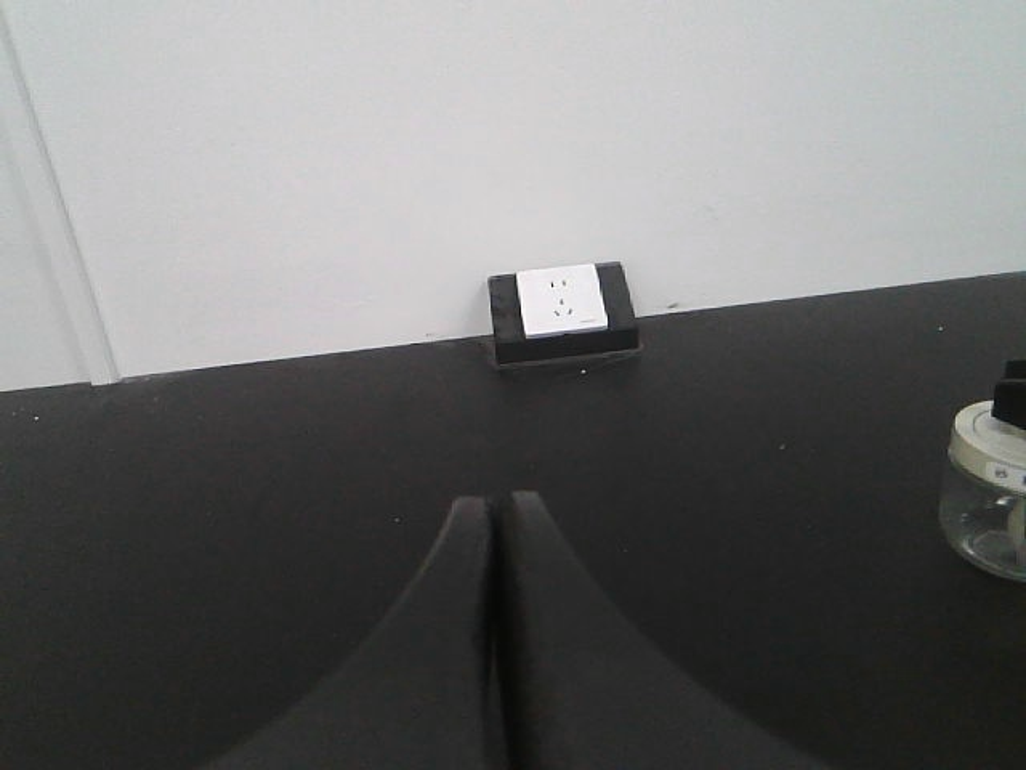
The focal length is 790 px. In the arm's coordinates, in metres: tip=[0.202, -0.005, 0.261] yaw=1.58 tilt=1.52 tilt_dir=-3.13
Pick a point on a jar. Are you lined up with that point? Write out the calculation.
Jar: pixel (981, 510)
Spot straight below the gripper: below the picture
Error right in the picture ≈ 0.241 m
Error up in the picture ≈ 0.249 m
Picture right, in the arm's axes = (cos(yaw), sin(yaw)) = (cos(1.58), sin(1.58)) = (-0.009, 1.000)
Picture up, in the arm's axes = (-sin(yaw), cos(yaw)) = (-1.000, -0.009)
Move = error right · picture right + error up · picture up = 0.241 · (-0.009, 1.000) + 0.249 · (-1.000, -0.009) = (-0.251, 0.239) m
New position = tip + move = (0.202, -0.005) + (-0.251, 0.239) = (-0.049, 0.234) m
Length of the move = √((-0.251)² + 0.239²) = 0.347 m
Lined up (within 0.02 m)? 0.347 ≥ 0.02, so no
